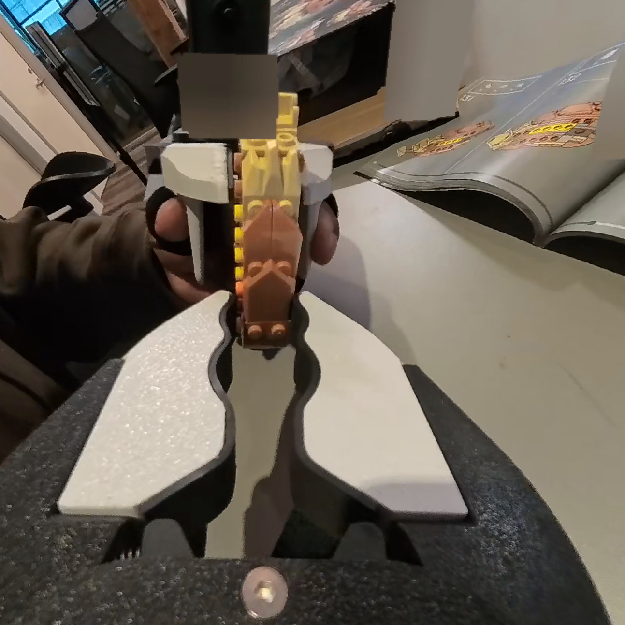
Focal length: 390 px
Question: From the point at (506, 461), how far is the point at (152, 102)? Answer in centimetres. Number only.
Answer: 227.3

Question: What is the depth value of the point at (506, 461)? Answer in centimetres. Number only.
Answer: 7.7

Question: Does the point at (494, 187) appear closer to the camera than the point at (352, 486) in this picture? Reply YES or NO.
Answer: NO.

